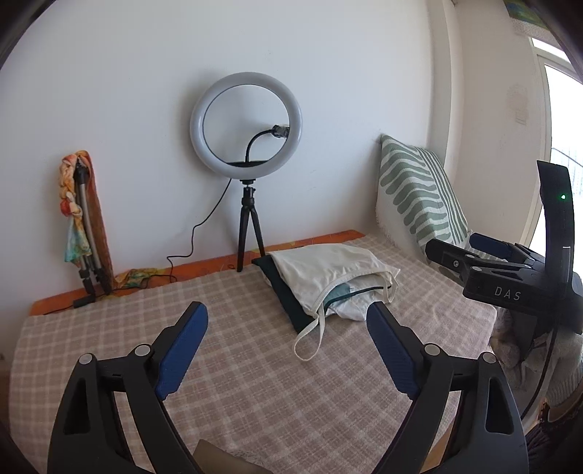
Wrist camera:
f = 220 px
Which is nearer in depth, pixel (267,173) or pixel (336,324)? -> Pixel (336,324)
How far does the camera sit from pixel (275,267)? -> 47.1 cm
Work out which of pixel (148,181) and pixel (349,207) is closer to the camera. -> Pixel (148,181)
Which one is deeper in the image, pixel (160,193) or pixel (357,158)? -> Pixel (357,158)
